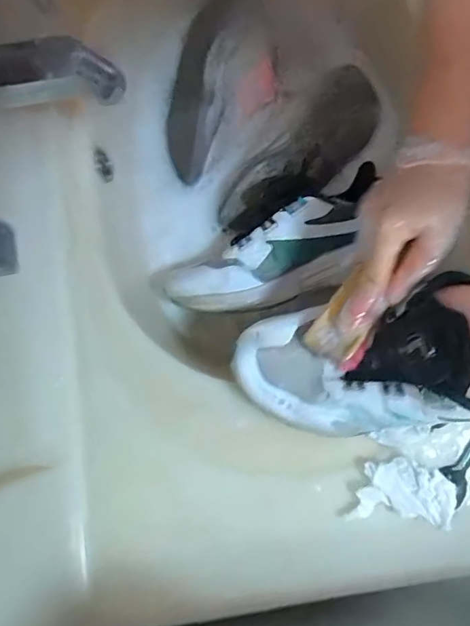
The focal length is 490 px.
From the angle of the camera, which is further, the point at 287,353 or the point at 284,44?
the point at 284,44

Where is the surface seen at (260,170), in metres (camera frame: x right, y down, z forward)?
(0.028, -0.148, 0.497)

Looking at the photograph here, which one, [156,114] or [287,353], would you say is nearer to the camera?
[287,353]

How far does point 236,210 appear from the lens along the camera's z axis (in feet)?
1.70

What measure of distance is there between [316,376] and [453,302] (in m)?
0.11

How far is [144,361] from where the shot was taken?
42.4 cm

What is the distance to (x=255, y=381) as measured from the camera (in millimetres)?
382

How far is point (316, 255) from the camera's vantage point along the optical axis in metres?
0.47

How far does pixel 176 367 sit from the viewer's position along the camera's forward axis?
427 millimetres

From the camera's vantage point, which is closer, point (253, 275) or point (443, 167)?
point (443, 167)

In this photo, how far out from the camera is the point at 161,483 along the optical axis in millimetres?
408

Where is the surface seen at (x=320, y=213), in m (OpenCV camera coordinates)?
(0.082, -0.095, 0.452)

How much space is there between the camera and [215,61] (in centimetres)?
51.5

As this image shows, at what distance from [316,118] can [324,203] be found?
0.358ft

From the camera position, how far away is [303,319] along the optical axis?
15.44 inches

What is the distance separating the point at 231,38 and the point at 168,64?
8.3 cm

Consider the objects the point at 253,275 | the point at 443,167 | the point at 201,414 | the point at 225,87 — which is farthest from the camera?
the point at 225,87

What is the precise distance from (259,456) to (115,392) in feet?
0.42

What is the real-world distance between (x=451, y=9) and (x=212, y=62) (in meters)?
0.26

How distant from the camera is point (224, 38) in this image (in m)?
0.52

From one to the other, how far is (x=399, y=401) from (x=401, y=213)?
136 millimetres

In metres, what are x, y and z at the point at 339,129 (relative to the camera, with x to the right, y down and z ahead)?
(0.112, -0.195, 0.502)

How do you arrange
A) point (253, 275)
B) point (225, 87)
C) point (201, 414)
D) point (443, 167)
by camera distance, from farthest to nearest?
1. point (225, 87)
2. point (253, 275)
3. point (201, 414)
4. point (443, 167)
